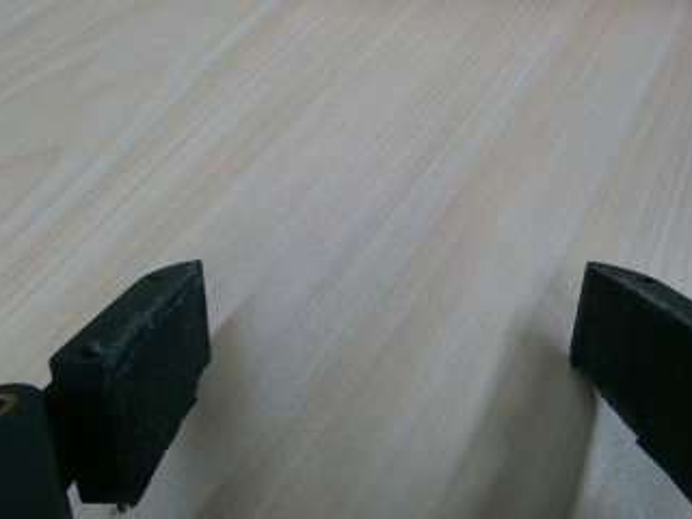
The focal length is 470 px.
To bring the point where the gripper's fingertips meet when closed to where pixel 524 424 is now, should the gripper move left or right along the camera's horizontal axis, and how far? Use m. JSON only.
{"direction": "right", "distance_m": 0.027}

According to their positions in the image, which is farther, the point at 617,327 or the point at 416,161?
the point at 416,161

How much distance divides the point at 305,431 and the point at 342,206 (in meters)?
0.06

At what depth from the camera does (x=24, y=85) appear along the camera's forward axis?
144mm

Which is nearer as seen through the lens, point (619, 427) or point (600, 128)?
point (619, 427)

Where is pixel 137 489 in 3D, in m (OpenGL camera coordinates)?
(-0.028, -0.031, -0.063)

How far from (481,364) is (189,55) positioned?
5.04 inches

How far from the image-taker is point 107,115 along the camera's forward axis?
13.8 cm

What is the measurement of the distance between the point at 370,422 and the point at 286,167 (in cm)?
7.0

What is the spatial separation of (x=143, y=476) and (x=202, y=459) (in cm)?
3.3

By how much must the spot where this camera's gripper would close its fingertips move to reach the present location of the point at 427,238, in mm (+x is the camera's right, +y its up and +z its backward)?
(10, 13, -5)

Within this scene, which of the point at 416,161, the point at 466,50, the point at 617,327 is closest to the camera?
the point at 617,327

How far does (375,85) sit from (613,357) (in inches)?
3.99

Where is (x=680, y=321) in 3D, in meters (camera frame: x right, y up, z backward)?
(0.049, -0.009, -0.067)

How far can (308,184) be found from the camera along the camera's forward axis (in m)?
0.13

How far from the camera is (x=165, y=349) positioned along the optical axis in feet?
0.23

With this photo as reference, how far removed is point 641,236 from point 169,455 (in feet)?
0.40

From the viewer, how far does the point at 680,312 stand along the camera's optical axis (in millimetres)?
68

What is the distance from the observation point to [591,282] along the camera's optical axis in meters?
0.09

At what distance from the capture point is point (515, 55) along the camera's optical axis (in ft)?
0.49

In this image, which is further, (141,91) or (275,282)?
(141,91)

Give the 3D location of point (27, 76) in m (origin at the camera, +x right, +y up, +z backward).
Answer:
(-0.099, 0.057, -0.146)

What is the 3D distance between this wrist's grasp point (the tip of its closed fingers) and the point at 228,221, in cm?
4.5

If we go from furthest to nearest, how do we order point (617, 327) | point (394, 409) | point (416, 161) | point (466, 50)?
1. point (466, 50)
2. point (416, 161)
3. point (394, 409)
4. point (617, 327)

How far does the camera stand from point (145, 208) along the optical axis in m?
0.12

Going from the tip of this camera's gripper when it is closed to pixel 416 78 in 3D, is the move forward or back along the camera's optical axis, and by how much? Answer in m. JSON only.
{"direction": "forward", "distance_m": 0.031}

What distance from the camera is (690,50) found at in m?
0.15
